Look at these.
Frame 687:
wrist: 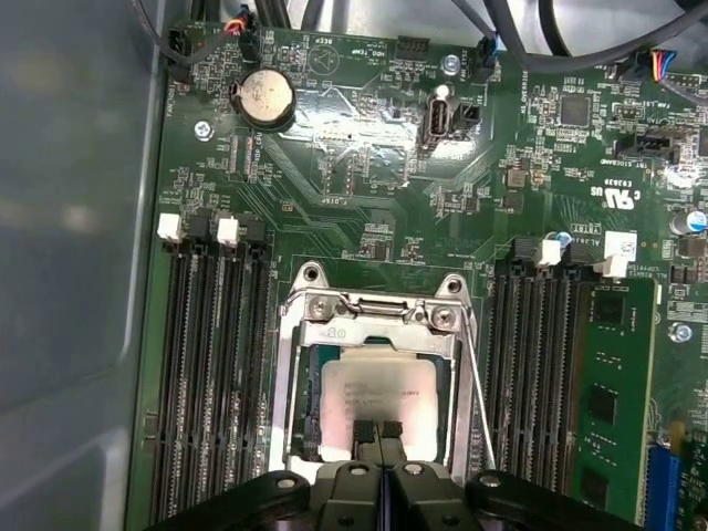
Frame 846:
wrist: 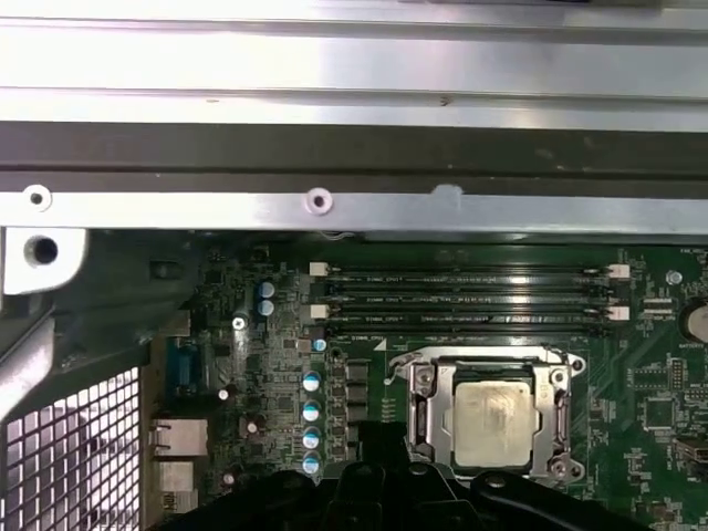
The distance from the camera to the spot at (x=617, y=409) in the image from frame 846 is 23 centimetres.
